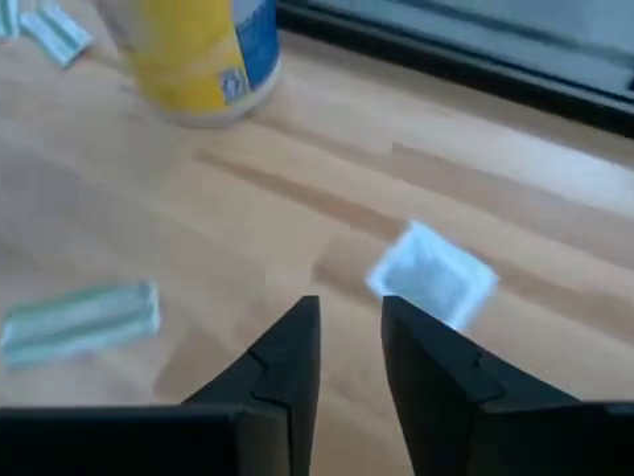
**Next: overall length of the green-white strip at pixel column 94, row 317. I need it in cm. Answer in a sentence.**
The estimated length of the green-white strip at pixel column 94, row 317 is 9.0 cm.

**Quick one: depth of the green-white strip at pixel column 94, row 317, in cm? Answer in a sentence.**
The estimated depth of the green-white strip at pixel column 94, row 317 from the camera is 23.9 cm.

